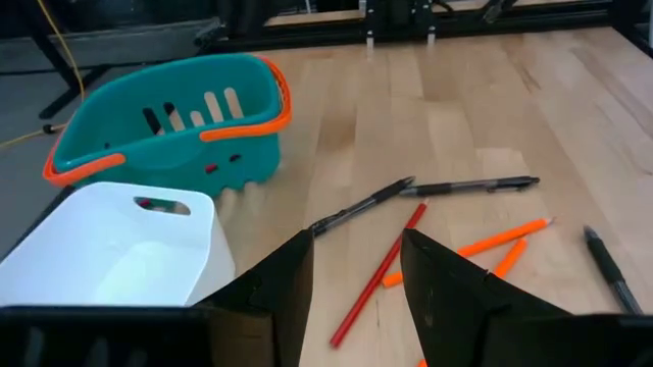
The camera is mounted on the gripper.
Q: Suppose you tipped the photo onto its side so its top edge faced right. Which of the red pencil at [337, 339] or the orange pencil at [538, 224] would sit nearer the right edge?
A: the orange pencil
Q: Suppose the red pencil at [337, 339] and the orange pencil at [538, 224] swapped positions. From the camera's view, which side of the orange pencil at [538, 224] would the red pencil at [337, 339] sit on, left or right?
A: right
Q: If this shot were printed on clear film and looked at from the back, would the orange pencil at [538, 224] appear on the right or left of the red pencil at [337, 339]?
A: left
